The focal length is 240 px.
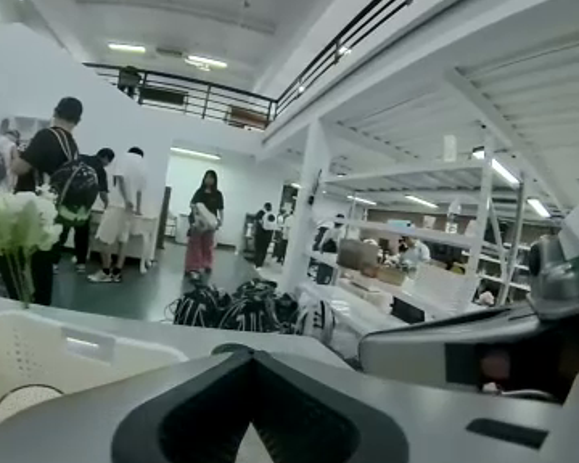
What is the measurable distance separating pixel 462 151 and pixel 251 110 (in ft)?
13.367

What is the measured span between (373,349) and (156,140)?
374.5 cm

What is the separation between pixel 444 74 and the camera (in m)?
1.628

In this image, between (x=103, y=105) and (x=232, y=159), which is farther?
(x=232, y=159)

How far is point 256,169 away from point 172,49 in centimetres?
466.5

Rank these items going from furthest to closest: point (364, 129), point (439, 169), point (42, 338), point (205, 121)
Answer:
1. point (205, 121)
2. point (364, 129)
3. point (439, 169)
4. point (42, 338)

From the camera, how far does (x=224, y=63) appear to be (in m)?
6.388

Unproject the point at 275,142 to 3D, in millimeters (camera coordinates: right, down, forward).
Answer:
(-220, -1625, 4288)

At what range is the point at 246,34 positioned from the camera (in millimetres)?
5250

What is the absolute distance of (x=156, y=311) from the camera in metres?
1.976

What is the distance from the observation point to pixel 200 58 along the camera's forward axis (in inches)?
234.46

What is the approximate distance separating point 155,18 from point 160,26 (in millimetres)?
328

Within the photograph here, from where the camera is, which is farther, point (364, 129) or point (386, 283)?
point (364, 129)

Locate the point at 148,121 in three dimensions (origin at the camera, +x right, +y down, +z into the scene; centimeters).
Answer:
(-197.1, -162.0, 295.4)

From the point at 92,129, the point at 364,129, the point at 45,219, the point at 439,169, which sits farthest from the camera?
the point at 364,129

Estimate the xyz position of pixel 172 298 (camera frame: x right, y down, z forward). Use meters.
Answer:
(-1.230, 0.724, 2.349)

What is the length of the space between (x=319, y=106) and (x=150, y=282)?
2994mm

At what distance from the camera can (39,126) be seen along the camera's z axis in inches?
81.14

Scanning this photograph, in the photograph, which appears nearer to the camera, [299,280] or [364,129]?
[299,280]

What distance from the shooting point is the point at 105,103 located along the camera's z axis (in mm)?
2585

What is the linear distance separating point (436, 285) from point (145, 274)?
311.7cm

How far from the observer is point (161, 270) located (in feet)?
10.239

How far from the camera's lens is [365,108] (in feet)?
8.571
